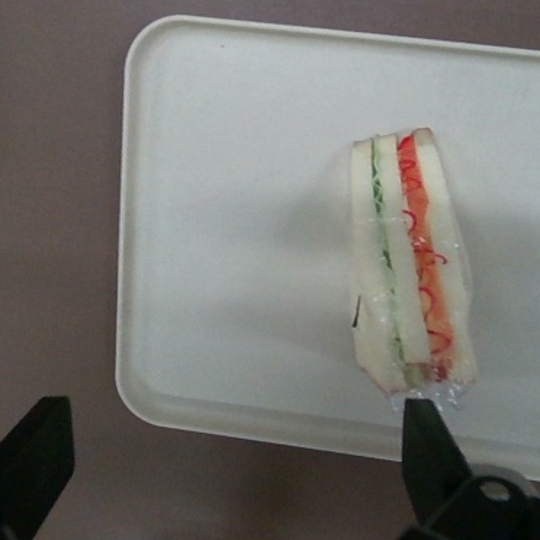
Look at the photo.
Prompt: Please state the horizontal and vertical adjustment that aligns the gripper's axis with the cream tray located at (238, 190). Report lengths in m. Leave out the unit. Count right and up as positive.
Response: [-0.015, 0.042]

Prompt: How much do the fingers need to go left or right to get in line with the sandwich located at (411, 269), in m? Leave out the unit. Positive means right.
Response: 0.077

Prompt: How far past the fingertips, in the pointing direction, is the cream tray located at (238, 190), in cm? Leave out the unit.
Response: 19.5

